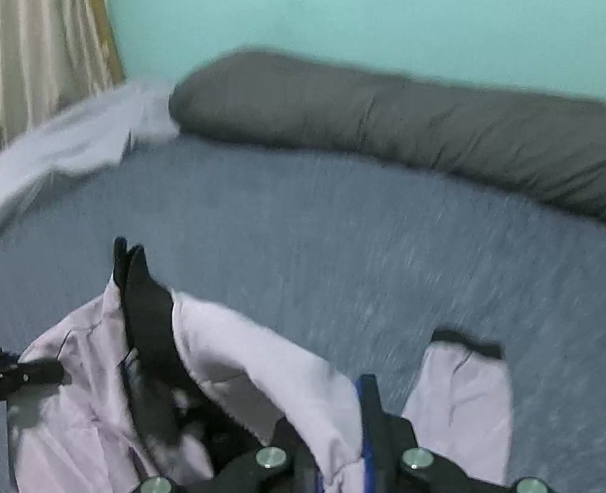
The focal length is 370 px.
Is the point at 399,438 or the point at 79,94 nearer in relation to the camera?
the point at 399,438

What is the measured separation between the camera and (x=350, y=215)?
674mm

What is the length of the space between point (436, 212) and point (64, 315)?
0.69m

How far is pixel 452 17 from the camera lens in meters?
0.80

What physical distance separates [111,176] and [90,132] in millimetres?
318

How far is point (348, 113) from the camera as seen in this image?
2.732ft

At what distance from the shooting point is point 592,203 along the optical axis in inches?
22.20

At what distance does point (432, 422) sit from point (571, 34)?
3.121ft

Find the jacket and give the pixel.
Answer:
[247, 354]

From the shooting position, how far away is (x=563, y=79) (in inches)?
27.80

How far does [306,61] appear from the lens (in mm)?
1039

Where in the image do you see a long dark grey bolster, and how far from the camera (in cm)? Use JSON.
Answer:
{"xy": [495, 148], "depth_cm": 67.5}

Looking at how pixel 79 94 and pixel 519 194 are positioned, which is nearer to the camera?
pixel 519 194

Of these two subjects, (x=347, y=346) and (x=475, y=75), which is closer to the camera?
(x=347, y=346)

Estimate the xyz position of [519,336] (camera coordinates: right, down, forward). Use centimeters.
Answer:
(28.3, 11.4, 41.6)

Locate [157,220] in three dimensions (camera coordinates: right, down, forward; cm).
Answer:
(-31.4, -6.0, 75.5)

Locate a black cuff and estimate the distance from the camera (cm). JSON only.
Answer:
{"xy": [466, 341], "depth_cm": 39.8}

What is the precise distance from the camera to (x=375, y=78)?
0.90 m

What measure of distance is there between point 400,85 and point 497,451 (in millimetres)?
837

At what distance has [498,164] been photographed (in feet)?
2.19

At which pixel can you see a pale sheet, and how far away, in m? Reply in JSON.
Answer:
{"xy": [54, 161], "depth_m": 0.928}
